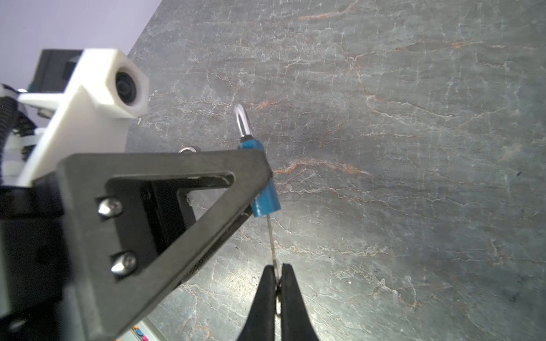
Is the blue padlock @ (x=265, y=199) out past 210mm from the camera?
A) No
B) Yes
A
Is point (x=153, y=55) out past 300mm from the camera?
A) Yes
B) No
A
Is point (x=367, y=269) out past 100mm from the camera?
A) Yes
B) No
A
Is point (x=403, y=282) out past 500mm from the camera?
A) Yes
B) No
B
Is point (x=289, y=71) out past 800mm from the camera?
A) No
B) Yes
A
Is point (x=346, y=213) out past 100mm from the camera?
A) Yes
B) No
A
